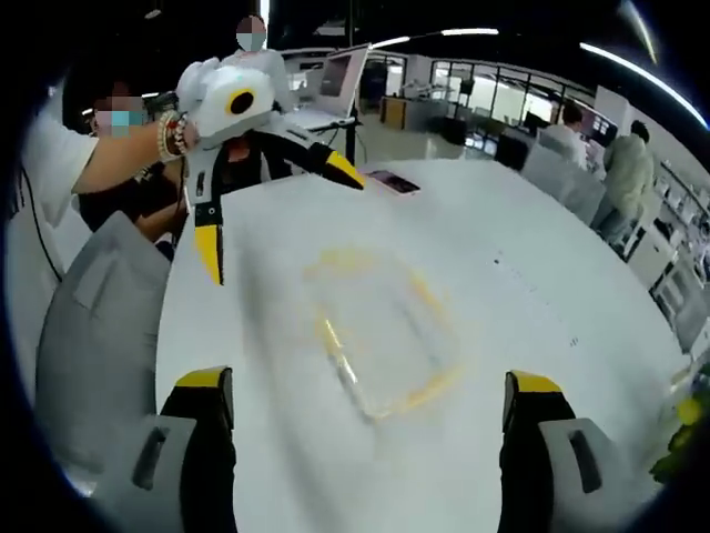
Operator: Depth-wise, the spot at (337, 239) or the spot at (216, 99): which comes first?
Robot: spot at (216, 99)
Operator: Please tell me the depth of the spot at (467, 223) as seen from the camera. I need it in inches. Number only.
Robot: 18.6
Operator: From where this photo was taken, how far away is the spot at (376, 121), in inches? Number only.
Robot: 168.5
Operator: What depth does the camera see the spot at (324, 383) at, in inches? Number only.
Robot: 9.3
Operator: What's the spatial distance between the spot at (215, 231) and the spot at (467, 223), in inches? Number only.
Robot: 18.6
